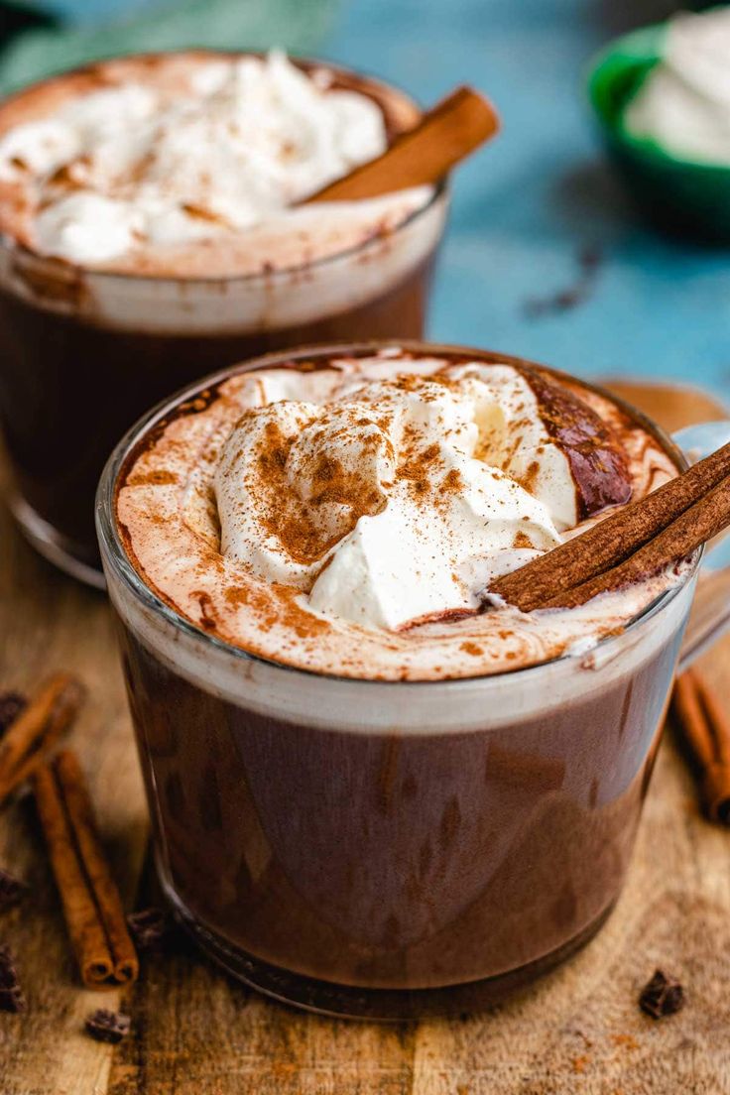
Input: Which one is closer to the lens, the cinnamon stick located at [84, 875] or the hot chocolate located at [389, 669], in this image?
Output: hot chocolate
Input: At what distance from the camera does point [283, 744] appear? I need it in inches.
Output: 11.2
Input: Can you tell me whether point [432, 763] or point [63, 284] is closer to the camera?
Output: point [432, 763]
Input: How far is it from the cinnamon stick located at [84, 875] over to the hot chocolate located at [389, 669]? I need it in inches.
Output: 3.6
